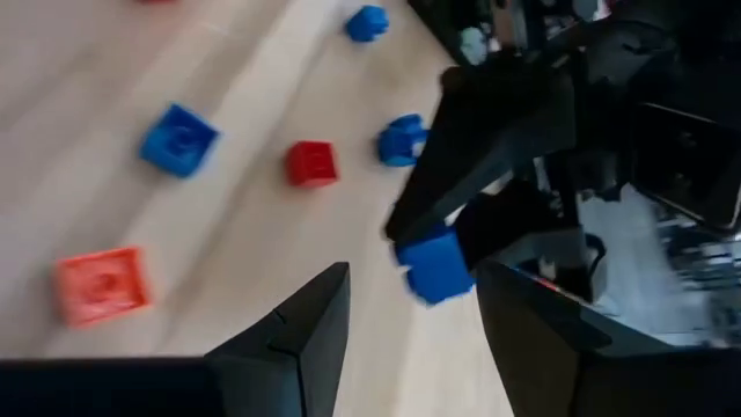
Prompt: Starting above the small orange block at (x=101, y=285), does the gripper need to move left in the image to reach the red block at (x=309, y=160)?
Response: no

Prompt: Dragging the small orange block at (x=101, y=285) to the left in the image: toward the centre or away from the centre?
Response: away from the centre

Prompt: After trading the spots of the red block at (x=309, y=160) and the blue cube at (x=438, y=277), which way would the blue cube at (x=438, y=277) have moved in the picture, right or left?
Response: left

Prompt: If the robot must leave behind whichever item appears nearer the top of the photo, which of the blue block at (x=181, y=137) or the blue cube at (x=438, y=277) does it take?
Response: the blue cube

Prompt: Someone faces the lens and wants the blue cube at (x=438, y=277). Starting from the blue block at (x=181, y=137), which way should they reach, their right or left?
Response: left

Prompt: Someone facing the camera is told to glance toward the blue block at (x=181, y=137). With 12 o'clock straight ahead, should they glance nearer 3 o'clock or 9 o'clock?
Response: 3 o'clock

